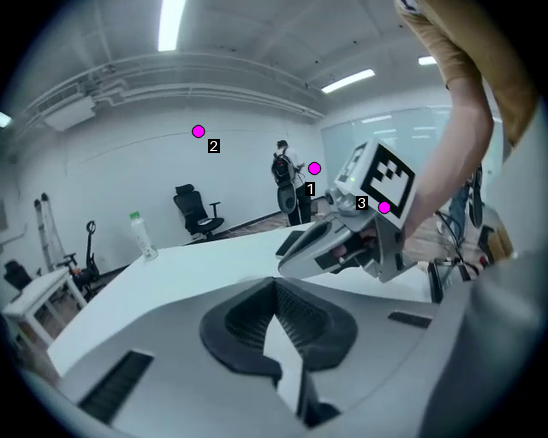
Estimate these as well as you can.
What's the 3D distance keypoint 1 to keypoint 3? 4.65 meters.
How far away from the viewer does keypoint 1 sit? 4.22 meters.
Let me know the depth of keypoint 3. 0.10 meters.
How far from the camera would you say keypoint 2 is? 2.00 meters.
